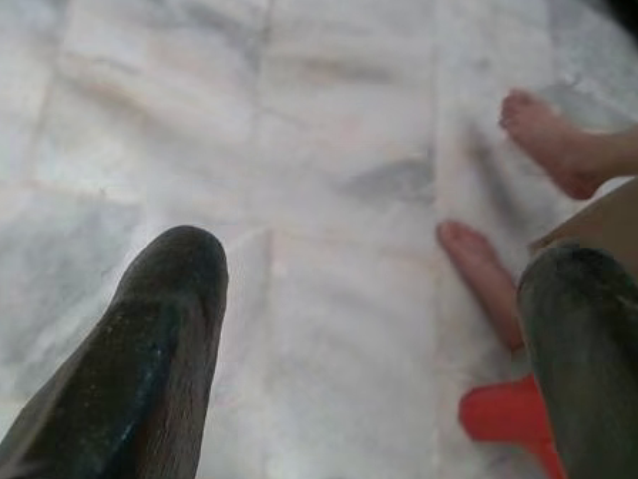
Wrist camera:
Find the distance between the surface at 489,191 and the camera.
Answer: 1033 millimetres.
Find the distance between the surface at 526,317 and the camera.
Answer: 108 millimetres.
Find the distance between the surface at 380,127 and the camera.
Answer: 985 millimetres.
